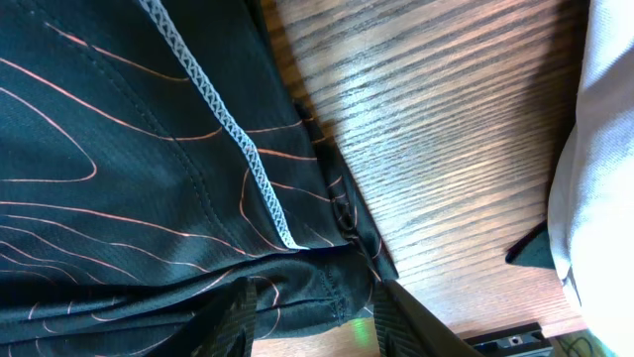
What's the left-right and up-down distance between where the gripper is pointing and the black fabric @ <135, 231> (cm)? left 6.2, then up 0.7
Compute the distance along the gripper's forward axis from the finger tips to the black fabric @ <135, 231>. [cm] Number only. 2.1
